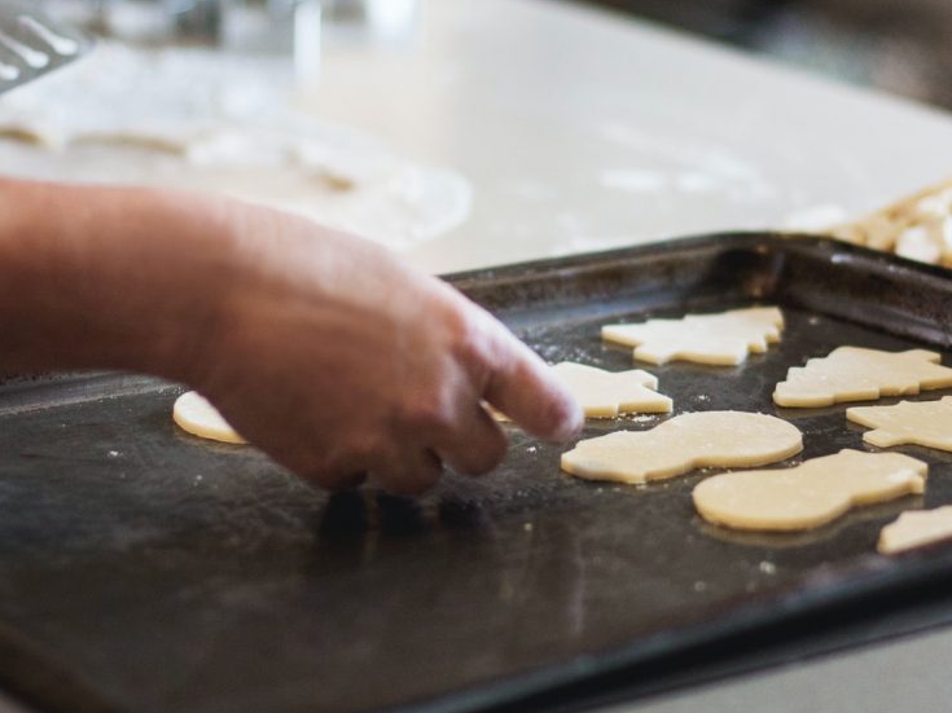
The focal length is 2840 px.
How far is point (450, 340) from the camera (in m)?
0.96
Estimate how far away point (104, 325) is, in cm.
92.6
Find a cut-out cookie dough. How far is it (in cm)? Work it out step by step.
Pixel: (684, 448)
Edge pixels: (558, 462), (799, 432)
Size in pixels = √((799 − 558)² + (462 − 432)²) = 243 px
Actual size ≈ 9.0 cm
Depth = focal length × actual size ÷ size in pixels = 2840 × 9.0 ÷ 243 = 105.2 cm
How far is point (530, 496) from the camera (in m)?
1.02
